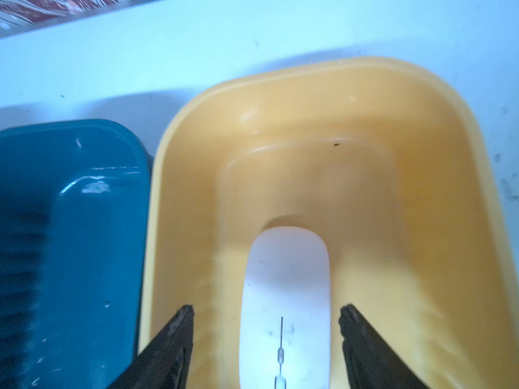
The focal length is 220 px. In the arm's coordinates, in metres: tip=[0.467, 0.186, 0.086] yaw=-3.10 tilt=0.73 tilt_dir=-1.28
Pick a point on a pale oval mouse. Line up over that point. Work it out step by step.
Pale oval mouse: pixel (286, 286)
Spot straight below the gripper: (282, 297)
Gap right in the picture ≈ 0.002 m
Gap up in the picture ≈ 0.007 m
Picture right, in the arm's axes = (cos(yaw), sin(yaw)) = (cos(-3.10), sin(-3.10)) = (-0.999, -0.042)
Picture up, in the arm's axes = (-sin(yaw), cos(yaw)) = (0.042, -0.999)
Move = gap right * picture right + gap up * picture up = 0.002 * (-0.999, -0.042) + 0.007 * (0.042, -0.999) = (-0.002, -0.007) m
Target = tip + move = (0.467, 0.186) + (-0.002, -0.007) = (0.465, 0.179) m
Length of the move = sqrt((-0.002)^2 + (-0.007)^2) = 0.007 m
Already lined up (within 0.02 m)? 0.007 < 0.02, so yes
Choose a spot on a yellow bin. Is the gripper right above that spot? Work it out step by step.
Yellow bin: pixel (328, 84)
Spot straight below the gripper: (282, 297)
Gap right in the picture ≈ 0.033 m
Gap up in the picture ≈ 0.114 m
Picture right, in the arm's axes = (cos(yaw), sin(yaw)) = (cos(-3.10), sin(-3.10)) = (-0.999, -0.042)
Picture up, in the arm's axes = (-sin(yaw), cos(yaw)) = (0.042, -0.999)
Move = gap right * picture right + gap up * picture up = 0.033 * (-0.999, -0.042) + 0.114 * (0.042, -0.999) = (-0.028, -0.115) m
Target = tip + move = (0.467, 0.186) + (-0.028, -0.115) = (0.439, 0.071) m
Length of the move = sqrt((-0.028)^2 + (-0.115)^2) = 0.118 m
Lined up (within 0.02 m)? 0.118 >= 0.02, so no
